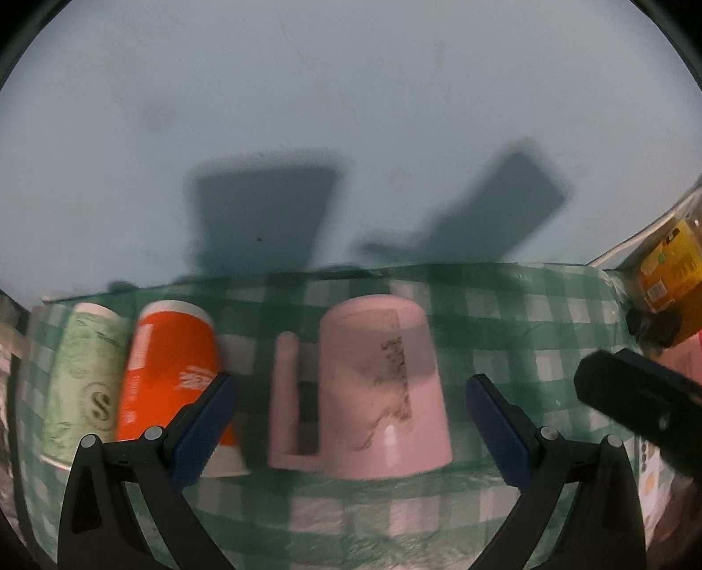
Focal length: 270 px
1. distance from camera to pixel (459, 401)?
I'd say 179 millimetres.
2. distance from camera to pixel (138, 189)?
I'd say 126 millimetres.
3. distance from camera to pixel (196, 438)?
I'd say 65 millimetres.
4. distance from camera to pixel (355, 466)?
I'd say 101 millimetres.
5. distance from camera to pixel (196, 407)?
I'd say 74 millimetres.
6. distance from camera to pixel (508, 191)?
I'd say 161 millimetres.
